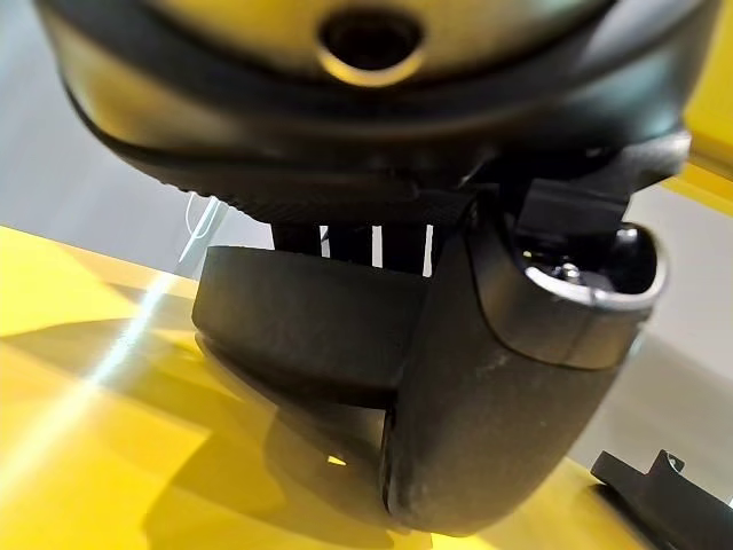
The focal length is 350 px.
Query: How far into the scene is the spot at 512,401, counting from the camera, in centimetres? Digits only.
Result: 6
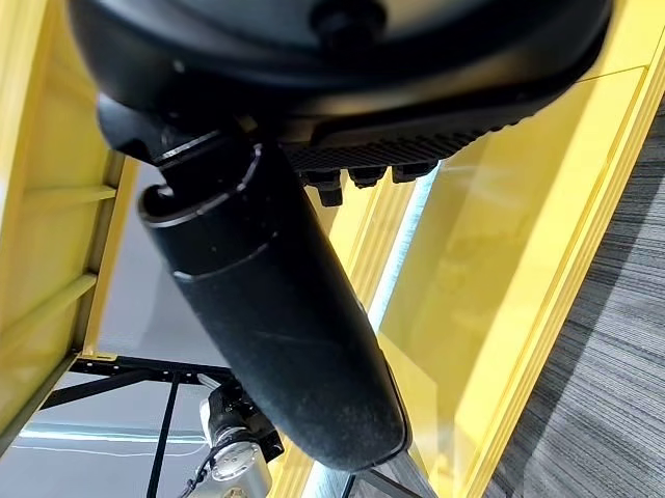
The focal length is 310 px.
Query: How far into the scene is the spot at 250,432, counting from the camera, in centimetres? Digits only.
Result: 40
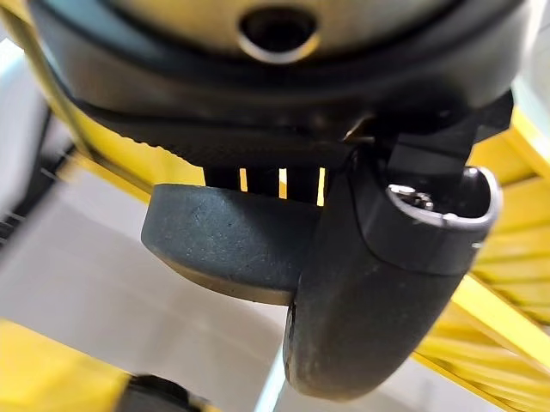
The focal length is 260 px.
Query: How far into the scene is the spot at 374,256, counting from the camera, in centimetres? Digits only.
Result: 6
